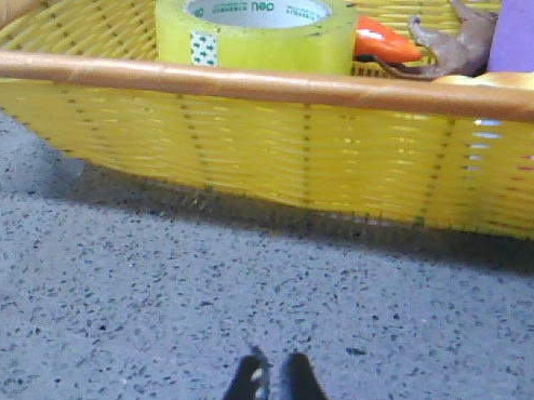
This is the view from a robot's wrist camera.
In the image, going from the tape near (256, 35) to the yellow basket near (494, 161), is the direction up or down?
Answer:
Down.
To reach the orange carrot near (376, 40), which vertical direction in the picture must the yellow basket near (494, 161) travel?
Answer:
Up.
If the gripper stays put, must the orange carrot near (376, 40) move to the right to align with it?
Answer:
No.
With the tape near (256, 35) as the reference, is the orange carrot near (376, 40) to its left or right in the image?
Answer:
Right.
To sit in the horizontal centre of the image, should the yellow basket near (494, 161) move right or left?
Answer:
Left.
